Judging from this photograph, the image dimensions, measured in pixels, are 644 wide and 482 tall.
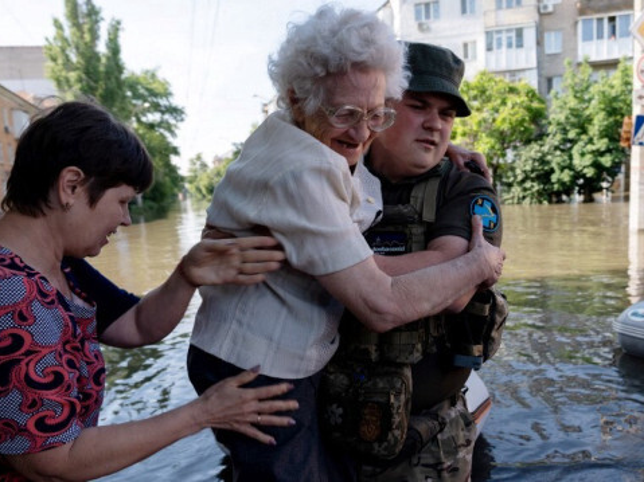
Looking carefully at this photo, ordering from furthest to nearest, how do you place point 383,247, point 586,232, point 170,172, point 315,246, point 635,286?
point 170,172 > point 586,232 > point 635,286 > point 383,247 > point 315,246

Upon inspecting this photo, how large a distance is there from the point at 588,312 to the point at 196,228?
1988 centimetres

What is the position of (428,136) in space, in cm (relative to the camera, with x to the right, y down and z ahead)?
(39, -38, 209)

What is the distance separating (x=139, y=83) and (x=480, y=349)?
53.7 m

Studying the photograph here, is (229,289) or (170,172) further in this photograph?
(170,172)

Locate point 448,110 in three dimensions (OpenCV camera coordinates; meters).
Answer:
(0.47, -0.49, 2.16)

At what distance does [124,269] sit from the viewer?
12.5 meters

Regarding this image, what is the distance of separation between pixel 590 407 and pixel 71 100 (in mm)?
4138

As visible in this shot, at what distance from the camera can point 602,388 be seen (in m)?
4.67

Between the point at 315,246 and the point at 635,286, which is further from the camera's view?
the point at 635,286

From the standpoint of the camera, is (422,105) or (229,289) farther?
(422,105)

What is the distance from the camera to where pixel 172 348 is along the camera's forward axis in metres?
6.52

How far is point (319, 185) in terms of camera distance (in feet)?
4.90

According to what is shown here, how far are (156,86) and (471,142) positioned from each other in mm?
32068

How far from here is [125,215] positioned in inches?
72.7

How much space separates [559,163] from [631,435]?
28.4 metres

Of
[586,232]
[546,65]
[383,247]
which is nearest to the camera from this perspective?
[383,247]

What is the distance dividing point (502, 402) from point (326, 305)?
336 cm

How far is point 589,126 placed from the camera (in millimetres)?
29344

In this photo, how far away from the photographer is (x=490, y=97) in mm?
32483

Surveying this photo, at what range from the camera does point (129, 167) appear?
1.73 metres

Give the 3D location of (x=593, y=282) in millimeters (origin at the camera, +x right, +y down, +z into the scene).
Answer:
(4093, 628, 8520)

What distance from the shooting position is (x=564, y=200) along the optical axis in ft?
102
